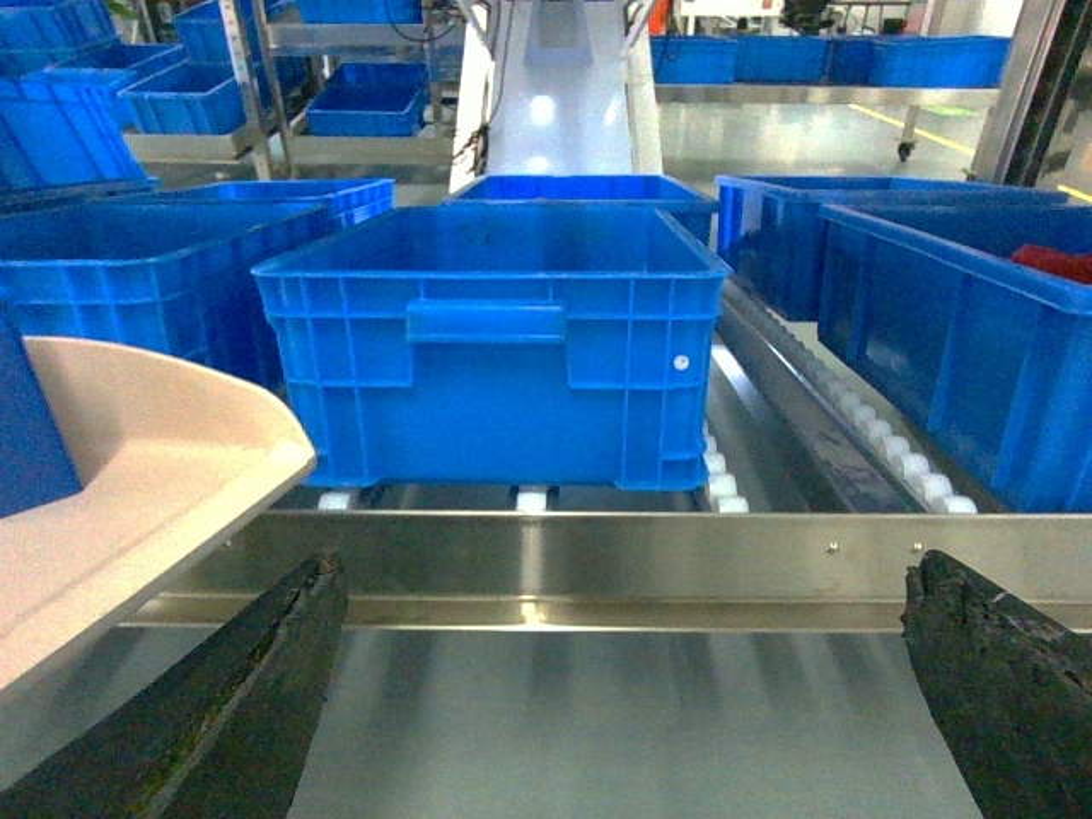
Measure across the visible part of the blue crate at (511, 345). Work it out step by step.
True size ≈ 29.6 cm
Edges: (278, 343), (709, 347)
Apparent size = sqrt((709 - 278)^2 + (347 - 343)^2) = 431 px
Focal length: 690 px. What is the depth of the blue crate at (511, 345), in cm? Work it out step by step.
Distance from the camera = focal length * true size / apparent size = 690 * 29.6 / 431 = 47.4 cm
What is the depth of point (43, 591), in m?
0.244
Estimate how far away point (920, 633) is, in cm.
9.5
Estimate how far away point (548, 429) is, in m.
0.492
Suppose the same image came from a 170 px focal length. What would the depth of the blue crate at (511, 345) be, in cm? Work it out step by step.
Distance from the camera = focal length * true size / apparent size = 170 * 29.6 / 431 = 11.7 cm
